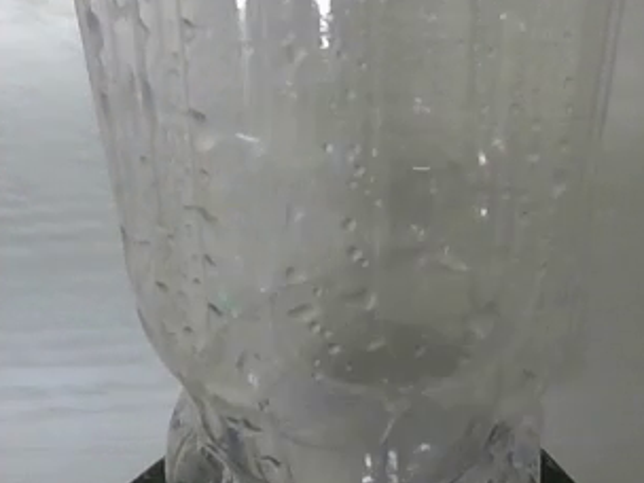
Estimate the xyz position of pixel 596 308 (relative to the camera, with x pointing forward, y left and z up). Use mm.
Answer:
(152, -52, -12)

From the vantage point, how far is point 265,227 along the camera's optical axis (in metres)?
0.10

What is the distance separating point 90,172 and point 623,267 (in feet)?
0.33

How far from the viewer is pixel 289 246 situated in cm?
9.9

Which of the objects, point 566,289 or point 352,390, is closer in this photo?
point 352,390

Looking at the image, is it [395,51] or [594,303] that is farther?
[594,303]

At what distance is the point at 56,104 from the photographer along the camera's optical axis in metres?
0.15

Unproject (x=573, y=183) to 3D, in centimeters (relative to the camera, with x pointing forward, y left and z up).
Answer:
(14.5, -4.4, 1.0)

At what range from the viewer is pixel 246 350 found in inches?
4.02

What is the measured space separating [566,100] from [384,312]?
0.06m

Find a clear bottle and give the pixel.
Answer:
(350, 257)

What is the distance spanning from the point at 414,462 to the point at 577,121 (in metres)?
0.07

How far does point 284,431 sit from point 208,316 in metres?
0.02

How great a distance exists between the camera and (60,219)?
161 mm

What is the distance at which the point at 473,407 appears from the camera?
101 millimetres

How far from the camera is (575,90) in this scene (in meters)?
0.14

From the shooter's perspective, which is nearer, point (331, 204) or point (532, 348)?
point (331, 204)

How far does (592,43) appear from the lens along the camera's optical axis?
138 mm
